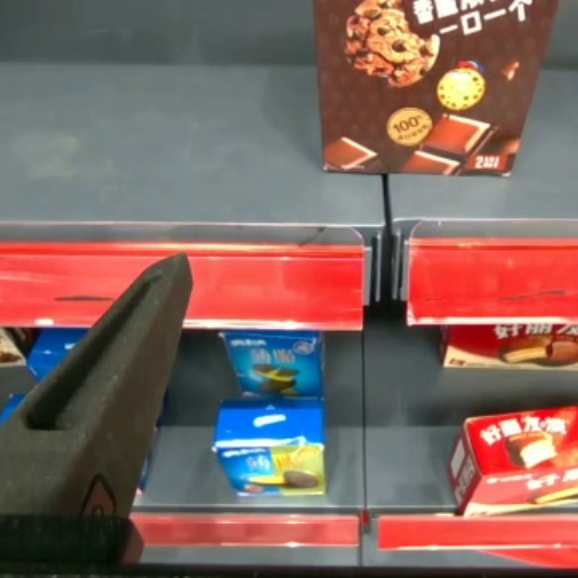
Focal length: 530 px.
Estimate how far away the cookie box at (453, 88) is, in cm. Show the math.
True size ≈ 8.4 cm
Edges: (320, 88), (535, 88)
Size in the image = 535 - 320 = 215 px
Depth = focal length · true size / size in the image = 530 · 8.4 / 215 = 20.7 cm
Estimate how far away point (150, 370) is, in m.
0.097
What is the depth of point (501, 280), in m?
0.221
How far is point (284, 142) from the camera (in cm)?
26.1
